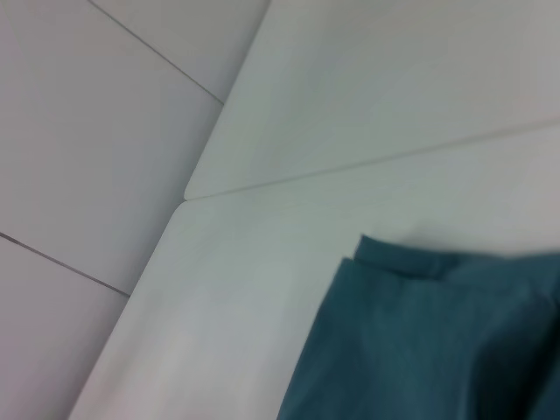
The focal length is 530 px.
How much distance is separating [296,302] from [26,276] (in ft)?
1.561

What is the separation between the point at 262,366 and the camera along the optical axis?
1.637 ft

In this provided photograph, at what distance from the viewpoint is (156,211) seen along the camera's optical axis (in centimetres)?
90.1

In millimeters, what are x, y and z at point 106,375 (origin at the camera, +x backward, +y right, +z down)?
(-751, -251, 229)

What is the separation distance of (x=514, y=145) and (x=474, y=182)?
0.039 meters

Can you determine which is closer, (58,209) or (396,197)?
(396,197)

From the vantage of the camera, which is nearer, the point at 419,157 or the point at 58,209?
the point at 419,157

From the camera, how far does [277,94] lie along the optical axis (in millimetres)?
807

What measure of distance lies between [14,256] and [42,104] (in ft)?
0.758

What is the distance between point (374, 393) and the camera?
379 mm

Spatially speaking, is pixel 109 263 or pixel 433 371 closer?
pixel 433 371

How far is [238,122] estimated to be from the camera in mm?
872

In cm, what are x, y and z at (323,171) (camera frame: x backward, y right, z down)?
(-59.7, 4.3, -4.7)

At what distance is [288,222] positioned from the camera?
1.959ft

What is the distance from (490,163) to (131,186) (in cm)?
62.3

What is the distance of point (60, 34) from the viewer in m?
0.827

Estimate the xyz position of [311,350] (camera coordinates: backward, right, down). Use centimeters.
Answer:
(-44.7, 2.2, 11.6)

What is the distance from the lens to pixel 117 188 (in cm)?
86.8

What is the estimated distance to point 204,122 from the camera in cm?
96.2

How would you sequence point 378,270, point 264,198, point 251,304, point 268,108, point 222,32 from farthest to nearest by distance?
point 222,32
point 268,108
point 264,198
point 251,304
point 378,270

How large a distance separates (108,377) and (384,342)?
1.603ft

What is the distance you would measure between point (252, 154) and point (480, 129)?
0.387 metres

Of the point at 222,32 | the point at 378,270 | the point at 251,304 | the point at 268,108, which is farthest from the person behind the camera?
the point at 222,32
